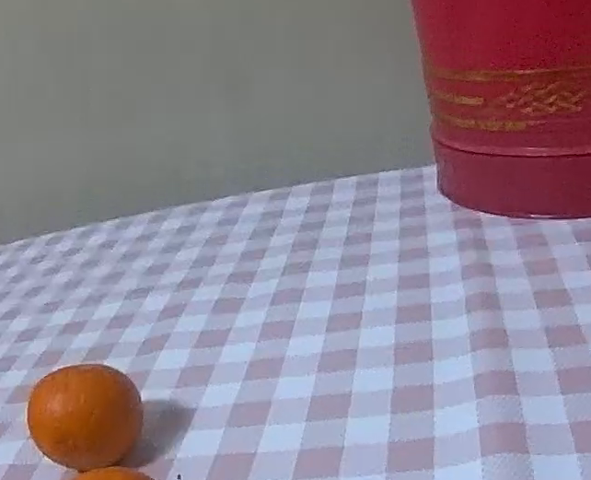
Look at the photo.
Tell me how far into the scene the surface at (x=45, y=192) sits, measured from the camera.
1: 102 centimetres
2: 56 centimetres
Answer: 2: 56 centimetres
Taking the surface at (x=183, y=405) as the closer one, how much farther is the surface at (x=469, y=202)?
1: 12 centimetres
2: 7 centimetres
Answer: 1: 12 centimetres
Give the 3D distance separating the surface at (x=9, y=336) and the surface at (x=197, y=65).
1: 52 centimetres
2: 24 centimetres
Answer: 2: 24 centimetres
